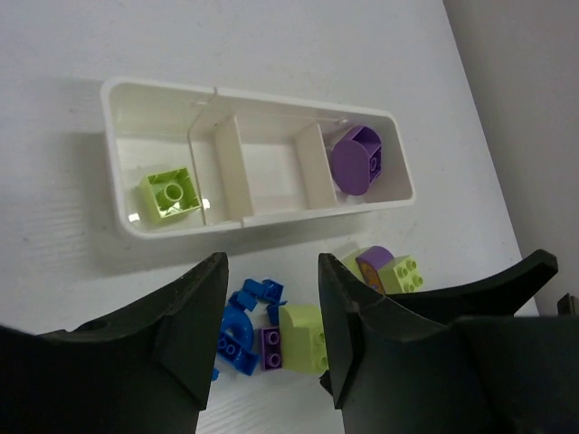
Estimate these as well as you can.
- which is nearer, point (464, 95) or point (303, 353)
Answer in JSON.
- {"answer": "point (303, 353)"}
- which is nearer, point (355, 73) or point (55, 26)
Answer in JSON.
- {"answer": "point (55, 26)"}
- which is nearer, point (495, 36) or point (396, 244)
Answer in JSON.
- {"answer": "point (396, 244)"}
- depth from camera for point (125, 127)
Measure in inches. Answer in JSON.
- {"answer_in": 9.7}
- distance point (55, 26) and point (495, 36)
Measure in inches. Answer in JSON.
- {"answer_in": 27.4}
